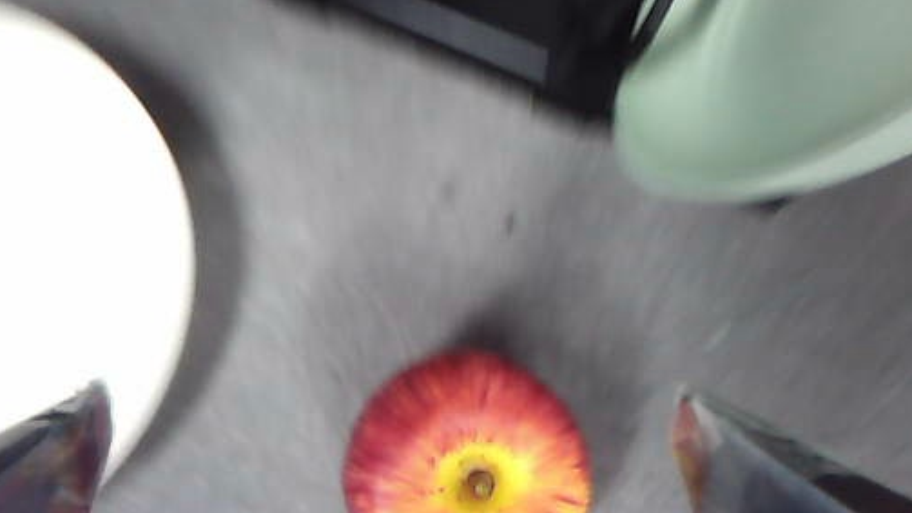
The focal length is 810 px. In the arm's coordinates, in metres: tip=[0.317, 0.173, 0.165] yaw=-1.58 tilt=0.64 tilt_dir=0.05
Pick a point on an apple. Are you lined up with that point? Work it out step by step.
Apple: pixel (468, 481)
Where the gripper would land if lowered vertically: (407, 434)
Error right in the picture ≈ 0.016 m
Error up in the picture ≈ -0.012 m
Picture right, in the arm's axes = (cos(yaw), sin(yaw)) = (cos(-1.58), sin(-1.58)) = (-0.009, -1.000)
Picture up, in the arm's axes = (-sin(yaw), cos(yaw)) = (1.000, -0.009)
Move = error right × picture right + error up × picture up = 0.016 × (-0.009, -1.000) + (-0.012) × (1.000, -0.009) = (-0.012, -0.016) m
New position = tip + move = (0.317, 0.173) + (-0.012, -0.016) = (0.305, 0.157) m
Distance to move = √((-0.012)² + (-0.016)²) = 0.02000 m
Lined up (within 0.02 m)? 0.02000 ≥ 0.02, so no
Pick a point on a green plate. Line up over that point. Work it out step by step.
Green plate: pixel (791, 37)
Where the gripper would land if lowered vertically: (407, 434)
Error right in the picture ≈ 0.106 m
Error up in the picture ≈ 0.107 m
Picture right, in the arm's axes = (cos(yaw), sin(yaw)) = (cos(-1.58), sin(-1.58)) = (-0.009, -1.000)
Picture up, in the arm's axes = (-sin(yaw), cos(yaw)) = (1.000, -0.009)
Move = error right × picture right + error up × picture up = 0.106 × (-0.009, -1.000) + 0.107 × (1.000, -0.009) = (0.106, -0.107) m
New position = tip + move = (0.317, 0.173) + (0.106, -0.107) = (0.423, 0.066) m
Distance to move = √(0.106² + (-0.107)²) = 0.151 m
Lined up already (within 0.02 m)? 0.151 ≥ 0.02, so no
